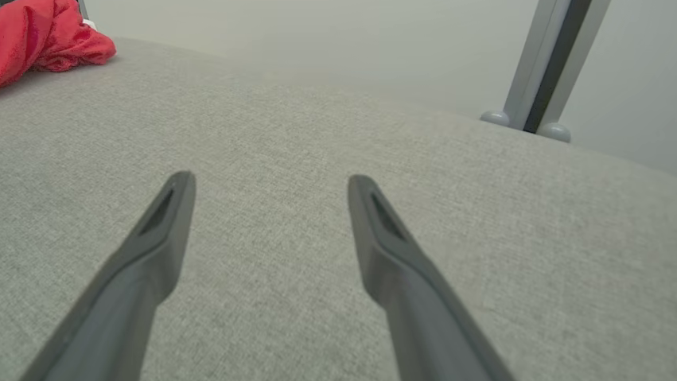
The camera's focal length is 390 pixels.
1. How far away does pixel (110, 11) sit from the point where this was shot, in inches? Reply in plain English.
Measured from the camera, pixel (110, 11) is 33.7 inches away.
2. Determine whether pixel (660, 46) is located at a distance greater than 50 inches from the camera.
Nope.
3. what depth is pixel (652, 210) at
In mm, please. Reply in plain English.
The estimated depth of pixel (652, 210) from the camera is 244 millimeters.
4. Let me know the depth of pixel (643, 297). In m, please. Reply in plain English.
The distance from the camera to pixel (643, 297) is 0.188 meters.
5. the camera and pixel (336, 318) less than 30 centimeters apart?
Yep.
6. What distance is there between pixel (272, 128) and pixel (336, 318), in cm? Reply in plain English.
The direct distance between pixel (272, 128) and pixel (336, 318) works out to 16.0 centimeters.
